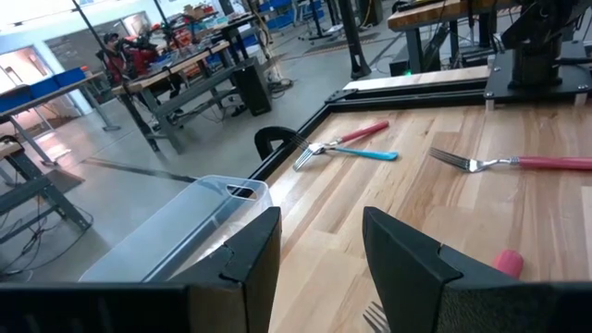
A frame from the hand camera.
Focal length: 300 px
[INFO] fingertips → the handle near (385, 156) (inches): 14.7
[INFO] fingertips → the red-handled silver fork near (531, 162) (inches): 14.0
